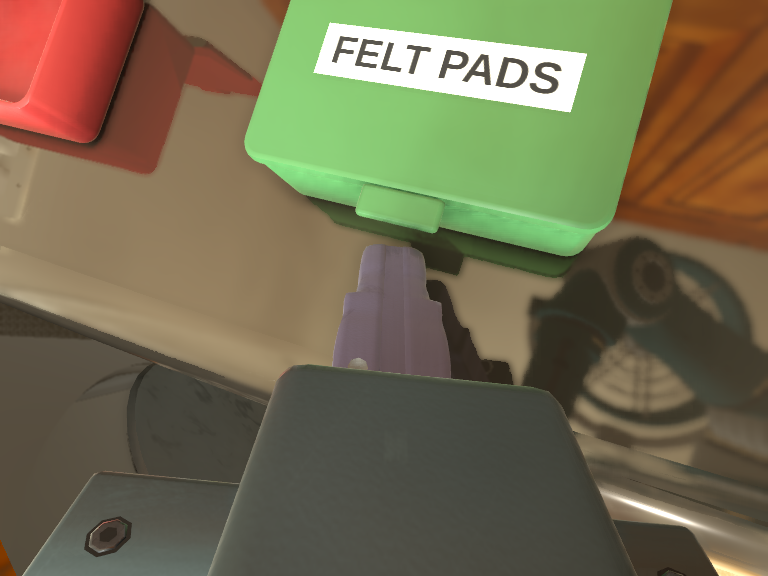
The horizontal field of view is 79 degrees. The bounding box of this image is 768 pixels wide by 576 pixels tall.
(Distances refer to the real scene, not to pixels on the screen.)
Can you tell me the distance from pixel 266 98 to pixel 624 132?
0.407 ft

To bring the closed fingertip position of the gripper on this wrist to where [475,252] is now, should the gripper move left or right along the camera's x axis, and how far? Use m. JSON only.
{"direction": "right", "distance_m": 0.036}

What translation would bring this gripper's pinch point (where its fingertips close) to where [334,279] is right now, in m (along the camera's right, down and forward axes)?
(-0.025, 0.004, 0.039)

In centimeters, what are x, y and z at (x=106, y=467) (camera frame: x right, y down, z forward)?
(-22.5, 14.5, 37.5)

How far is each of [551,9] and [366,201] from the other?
8.7 cm

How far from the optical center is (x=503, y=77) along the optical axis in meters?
0.152

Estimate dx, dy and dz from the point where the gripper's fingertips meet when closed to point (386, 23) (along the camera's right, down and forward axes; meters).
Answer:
(-0.002, -0.087, -0.003)

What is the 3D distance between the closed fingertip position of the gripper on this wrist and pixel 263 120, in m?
0.073

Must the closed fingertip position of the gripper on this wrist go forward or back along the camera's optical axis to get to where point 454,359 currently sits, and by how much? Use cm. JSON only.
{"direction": "forward", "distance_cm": 2.1}

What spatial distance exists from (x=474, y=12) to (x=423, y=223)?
75 mm

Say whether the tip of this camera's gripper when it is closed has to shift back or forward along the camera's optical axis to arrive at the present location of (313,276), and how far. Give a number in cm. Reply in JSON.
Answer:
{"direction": "forward", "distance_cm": 4.2}

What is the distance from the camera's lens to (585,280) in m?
0.182

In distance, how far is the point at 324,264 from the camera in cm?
21.0

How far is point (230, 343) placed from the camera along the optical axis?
0.706 feet

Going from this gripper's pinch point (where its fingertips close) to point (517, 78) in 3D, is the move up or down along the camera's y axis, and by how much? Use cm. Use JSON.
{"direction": "up", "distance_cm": 6.1}

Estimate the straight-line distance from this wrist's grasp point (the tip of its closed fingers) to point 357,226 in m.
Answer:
0.047

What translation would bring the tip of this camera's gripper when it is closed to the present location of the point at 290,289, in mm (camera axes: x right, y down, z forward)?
(-46, 8, 44)

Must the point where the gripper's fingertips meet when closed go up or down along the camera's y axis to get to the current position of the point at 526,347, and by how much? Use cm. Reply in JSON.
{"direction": "down", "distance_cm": 3.1}

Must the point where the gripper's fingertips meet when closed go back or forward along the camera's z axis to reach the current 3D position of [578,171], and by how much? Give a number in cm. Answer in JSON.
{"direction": "back", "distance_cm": 2.6}

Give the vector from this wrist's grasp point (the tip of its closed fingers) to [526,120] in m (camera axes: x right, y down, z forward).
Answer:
(0.043, -0.046, -0.020)
